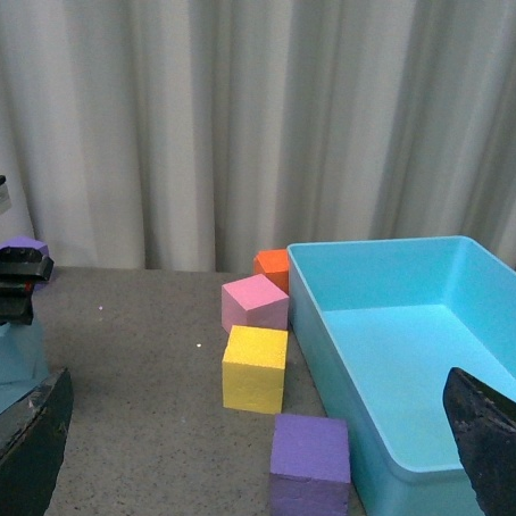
Tell me the sideways offset of the purple cube located at (310, 455) relative to the end effector. (in m) Number only. Positive means right.
=> 0.065
Up or down in the image to point at the purple cube located at (310, 455)?
=> down
